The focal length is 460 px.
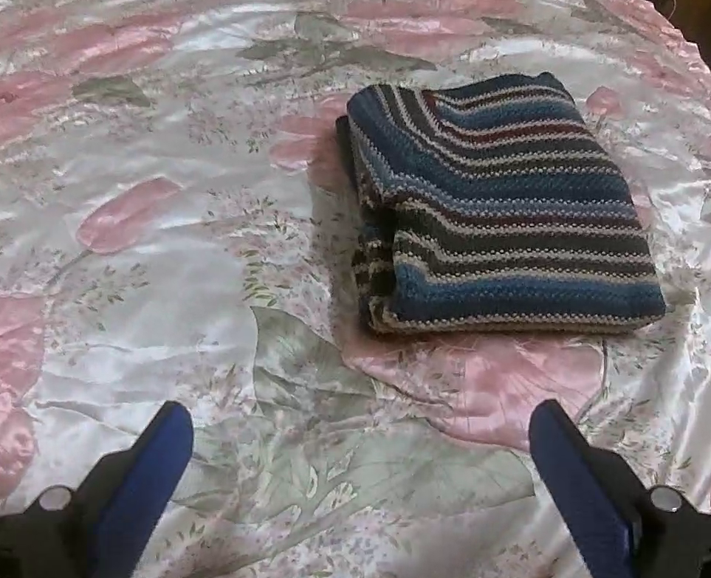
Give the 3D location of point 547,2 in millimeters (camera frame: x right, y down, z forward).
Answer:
(374, -561, 700)

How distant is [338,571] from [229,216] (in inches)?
11.27

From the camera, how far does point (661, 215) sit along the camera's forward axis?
16.22 inches

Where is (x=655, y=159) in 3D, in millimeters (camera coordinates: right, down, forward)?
(378, -164, 465)

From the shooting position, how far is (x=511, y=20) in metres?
0.639

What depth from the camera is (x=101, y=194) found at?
36.7cm

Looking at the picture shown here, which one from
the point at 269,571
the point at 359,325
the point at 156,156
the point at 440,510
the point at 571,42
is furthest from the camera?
the point at 571,42

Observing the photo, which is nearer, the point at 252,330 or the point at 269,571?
the point at 269,571

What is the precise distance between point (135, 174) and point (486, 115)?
0.344 meters

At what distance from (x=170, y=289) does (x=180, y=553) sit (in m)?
0.189

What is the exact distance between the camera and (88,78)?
1.522 ft

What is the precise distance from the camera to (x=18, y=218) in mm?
335

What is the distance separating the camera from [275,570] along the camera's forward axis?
9.16 inches

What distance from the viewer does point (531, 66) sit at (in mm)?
562

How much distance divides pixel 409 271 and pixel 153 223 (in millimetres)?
222

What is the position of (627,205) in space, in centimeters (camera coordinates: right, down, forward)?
(24.0, -7.3, 34.3)

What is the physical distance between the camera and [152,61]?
49.4cm

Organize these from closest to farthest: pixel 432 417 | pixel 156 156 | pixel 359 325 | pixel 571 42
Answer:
1. pixel 432 417
2. pixel 359 325
3. pixel 156 156
4. pixel 571 42

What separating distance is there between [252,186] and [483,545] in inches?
13.60

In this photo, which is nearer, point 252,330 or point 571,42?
point 252,330

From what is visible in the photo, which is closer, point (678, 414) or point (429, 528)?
point (429, 528)

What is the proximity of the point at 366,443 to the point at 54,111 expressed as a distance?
0.502 meters

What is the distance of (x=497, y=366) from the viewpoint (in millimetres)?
316
